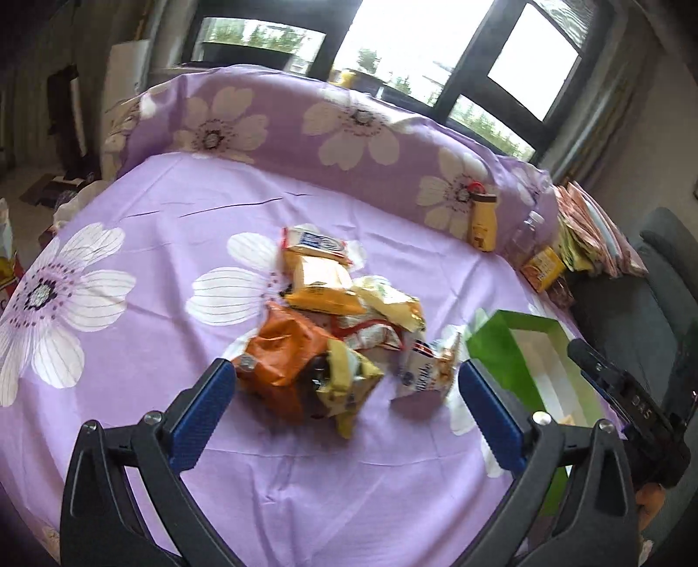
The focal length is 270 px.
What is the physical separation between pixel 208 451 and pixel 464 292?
16.54 inches

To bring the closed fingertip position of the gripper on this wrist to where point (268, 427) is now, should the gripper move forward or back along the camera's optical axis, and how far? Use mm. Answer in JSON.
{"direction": "forward", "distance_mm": 55}

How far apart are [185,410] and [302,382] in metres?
0.14

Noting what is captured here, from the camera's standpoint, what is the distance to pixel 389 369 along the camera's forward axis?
0.887ft

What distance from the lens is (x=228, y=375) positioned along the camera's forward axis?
10.4 cm

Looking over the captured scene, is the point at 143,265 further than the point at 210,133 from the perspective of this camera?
No

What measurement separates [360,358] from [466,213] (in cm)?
53.4

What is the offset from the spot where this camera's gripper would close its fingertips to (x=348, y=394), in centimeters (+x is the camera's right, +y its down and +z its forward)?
(-0.1, 4.7, 6.1)

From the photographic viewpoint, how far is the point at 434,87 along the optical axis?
0.97 m

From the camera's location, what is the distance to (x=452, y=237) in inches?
22.69

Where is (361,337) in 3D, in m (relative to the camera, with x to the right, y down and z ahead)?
(0.011, 0.051, 0.264)

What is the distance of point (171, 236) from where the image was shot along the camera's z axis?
0.879ft

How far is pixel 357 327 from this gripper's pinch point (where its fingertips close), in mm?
147

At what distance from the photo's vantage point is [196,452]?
0.221 ft

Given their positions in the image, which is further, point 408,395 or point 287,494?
point 408,395

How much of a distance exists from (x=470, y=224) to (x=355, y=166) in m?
0.32

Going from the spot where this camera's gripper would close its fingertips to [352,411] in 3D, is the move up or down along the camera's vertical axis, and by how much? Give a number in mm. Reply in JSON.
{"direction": "down", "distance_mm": 70}

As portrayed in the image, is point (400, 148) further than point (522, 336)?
Yes

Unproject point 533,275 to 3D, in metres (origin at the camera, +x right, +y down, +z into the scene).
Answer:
(0.498, -0.029, 0.606)

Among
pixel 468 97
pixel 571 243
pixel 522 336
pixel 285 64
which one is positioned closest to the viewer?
pixel 522 336

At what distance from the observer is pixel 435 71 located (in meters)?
0.90

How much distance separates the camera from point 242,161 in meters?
0.46

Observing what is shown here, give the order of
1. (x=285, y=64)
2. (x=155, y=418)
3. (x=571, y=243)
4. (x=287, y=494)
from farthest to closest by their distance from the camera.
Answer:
1. (x=285, y=64)
2. (x=571, y=243)
3. (x=287, y=494)
4. (x=155, y=418)

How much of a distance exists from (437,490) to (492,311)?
12.70 inches

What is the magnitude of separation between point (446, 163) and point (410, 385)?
0.51m

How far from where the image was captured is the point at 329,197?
18.63 inches

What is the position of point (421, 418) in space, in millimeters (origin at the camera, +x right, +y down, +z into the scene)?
(71, 133, 239)
